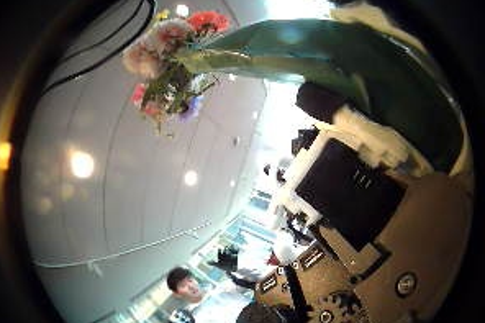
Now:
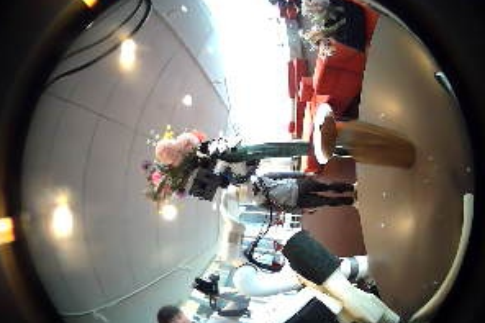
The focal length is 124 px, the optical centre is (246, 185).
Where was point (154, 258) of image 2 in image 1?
[167, 218]
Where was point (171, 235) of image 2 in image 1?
[187, 200]
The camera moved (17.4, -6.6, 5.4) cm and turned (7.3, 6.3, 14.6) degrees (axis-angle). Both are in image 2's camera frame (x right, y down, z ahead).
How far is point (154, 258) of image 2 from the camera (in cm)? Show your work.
In image 1: (167, 218)
Lens distortion: too large to triangulate
Estimated depth ≈ 155.4 cm
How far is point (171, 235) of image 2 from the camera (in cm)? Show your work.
In image 1: (187, 200)
Lens distortion: too large to triangulate
Estimated depth ≈ 200.0 cm
